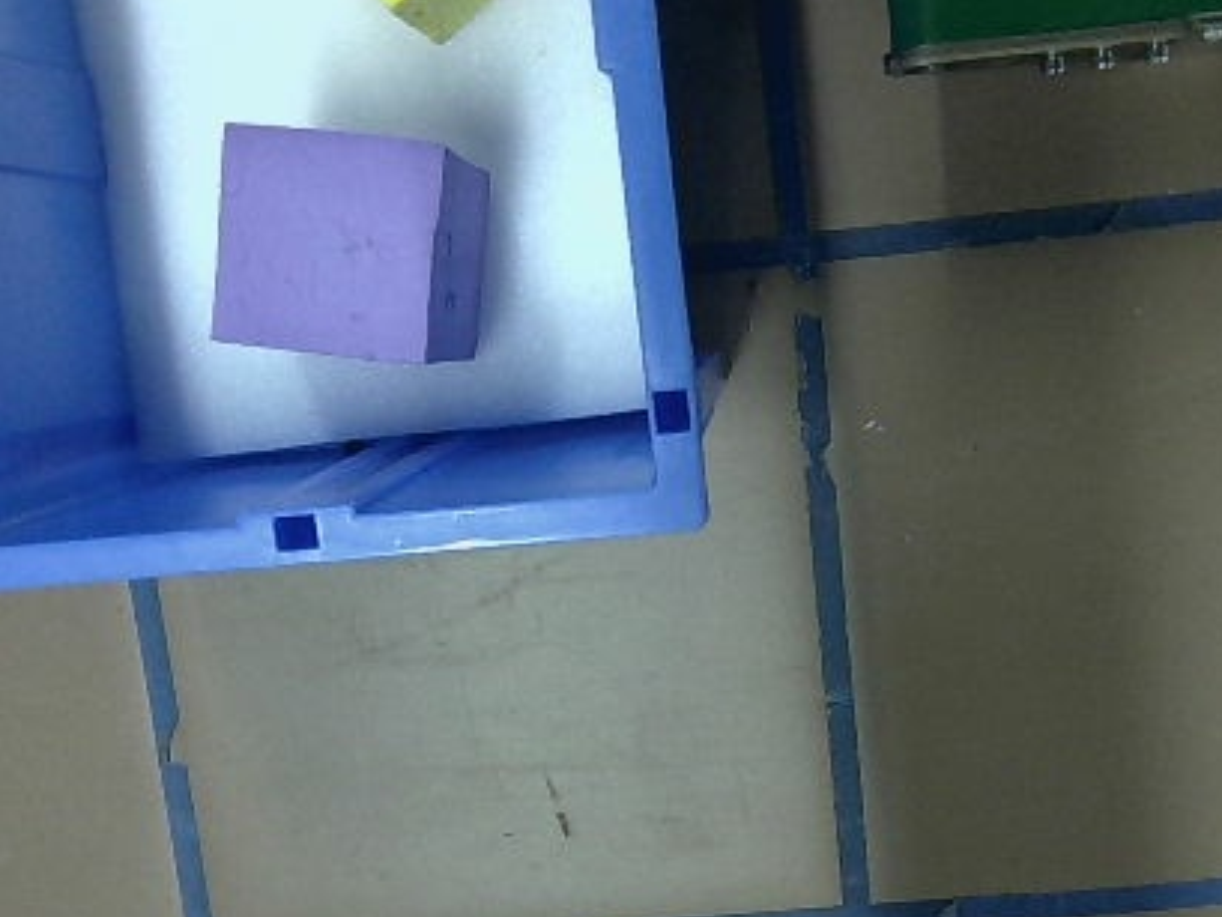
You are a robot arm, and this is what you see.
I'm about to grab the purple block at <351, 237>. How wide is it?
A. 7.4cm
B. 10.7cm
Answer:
A
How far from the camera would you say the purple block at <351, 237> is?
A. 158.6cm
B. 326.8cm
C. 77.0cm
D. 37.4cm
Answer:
D
